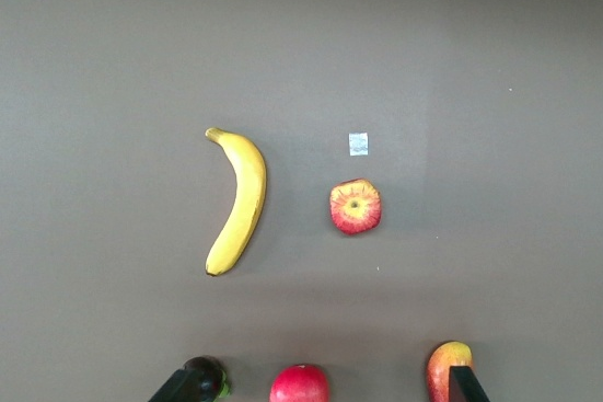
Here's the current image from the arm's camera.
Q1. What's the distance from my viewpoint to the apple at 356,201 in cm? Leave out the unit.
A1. 50.9

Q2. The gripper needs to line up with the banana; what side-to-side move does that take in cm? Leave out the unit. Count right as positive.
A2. -12.5

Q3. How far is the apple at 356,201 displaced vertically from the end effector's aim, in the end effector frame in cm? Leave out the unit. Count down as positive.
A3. -5.1

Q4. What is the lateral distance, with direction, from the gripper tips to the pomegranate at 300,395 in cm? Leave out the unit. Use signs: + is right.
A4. -5.5

